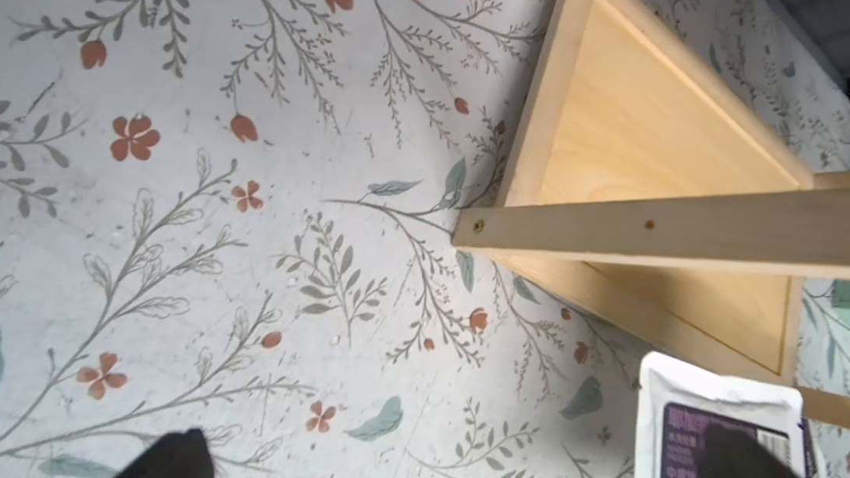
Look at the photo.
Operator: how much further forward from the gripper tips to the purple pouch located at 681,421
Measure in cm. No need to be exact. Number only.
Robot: 9
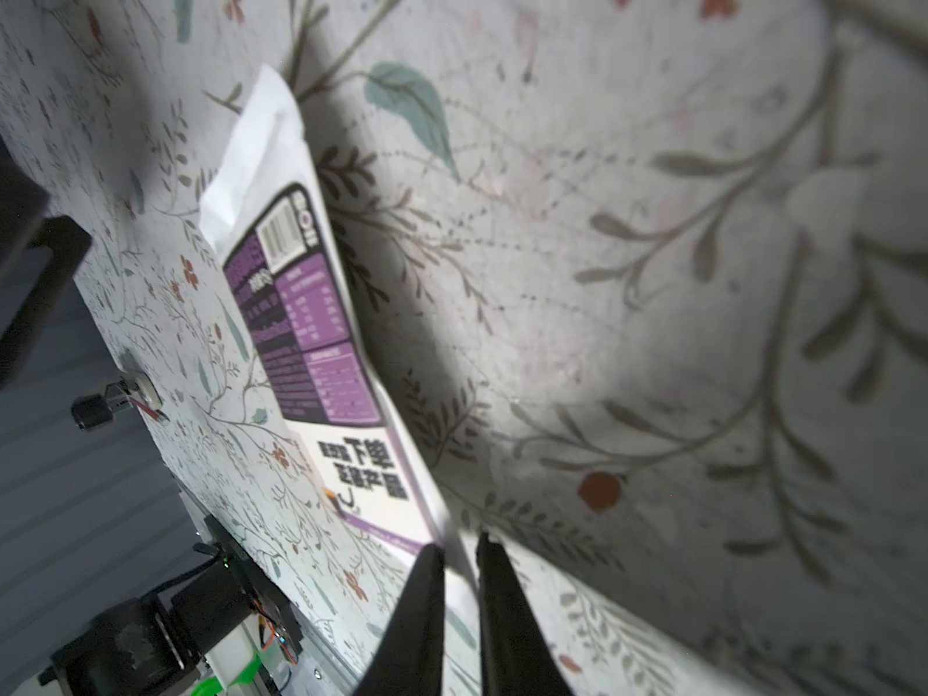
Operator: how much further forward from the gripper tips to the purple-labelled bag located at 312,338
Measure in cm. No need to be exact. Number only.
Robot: 4
